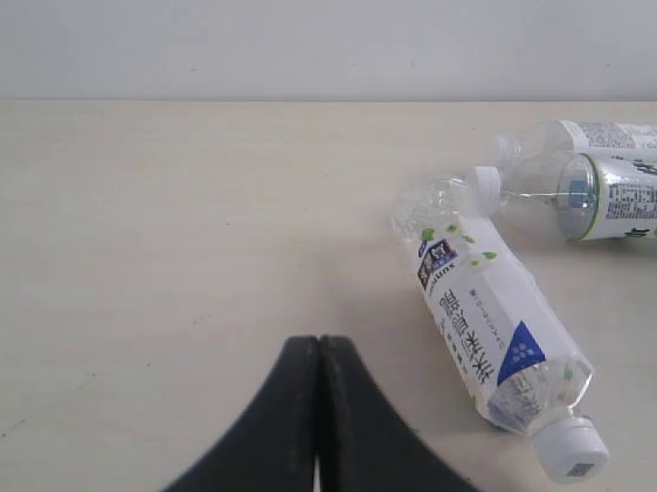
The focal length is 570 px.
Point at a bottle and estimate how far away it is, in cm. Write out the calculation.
Position in the image: (524, 371)
Edge pixels: (455, 363), (546, 302)
Size in pixels = sqrt((546 - 455)^2 + (363 - 302)^2) = 110 px
Physical size ≈ 6.2 cm
Distance = focal length * physical size / size in pixels = 570 * 6.2 / 110 = 32.1 cm
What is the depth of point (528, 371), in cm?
29.7
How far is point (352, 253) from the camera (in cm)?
44.2
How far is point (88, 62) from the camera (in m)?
0.613
